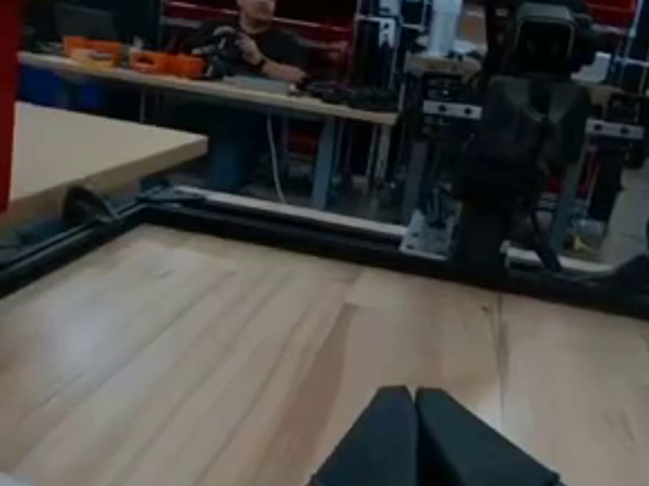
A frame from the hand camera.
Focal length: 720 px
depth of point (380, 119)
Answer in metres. I'd say 3.105 metres.
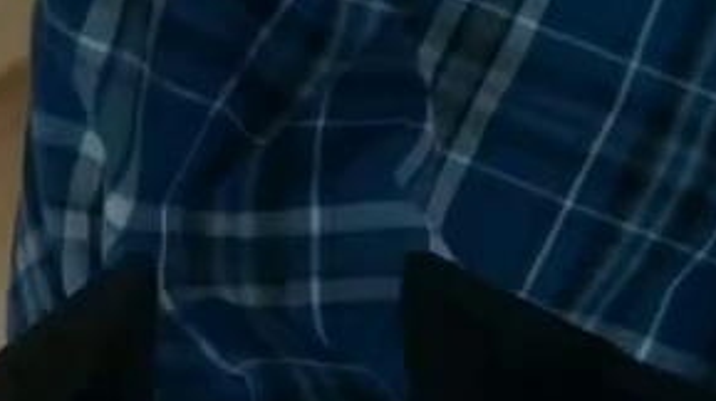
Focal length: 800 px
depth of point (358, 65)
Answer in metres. I'd say 0.204 metres.
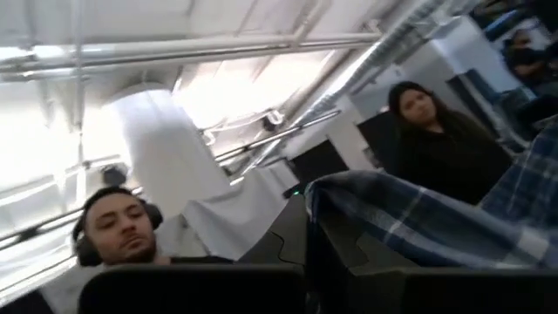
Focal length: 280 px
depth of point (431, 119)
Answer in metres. I'd say 1.012 metres.
